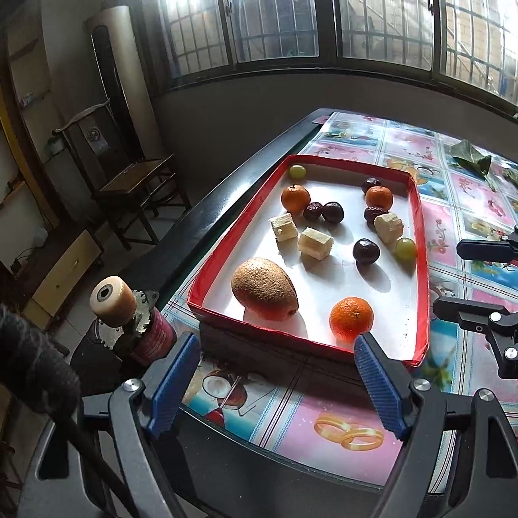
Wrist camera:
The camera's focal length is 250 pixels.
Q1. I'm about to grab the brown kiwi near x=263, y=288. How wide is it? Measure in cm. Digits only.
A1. 4.4

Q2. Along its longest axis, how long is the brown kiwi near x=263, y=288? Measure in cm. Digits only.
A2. 6.1

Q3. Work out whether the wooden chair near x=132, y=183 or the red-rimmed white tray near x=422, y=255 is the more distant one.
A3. wooden chair

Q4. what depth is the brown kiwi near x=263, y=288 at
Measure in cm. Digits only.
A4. 19.5

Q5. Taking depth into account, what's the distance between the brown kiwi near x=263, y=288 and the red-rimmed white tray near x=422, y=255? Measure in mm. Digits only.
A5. 165

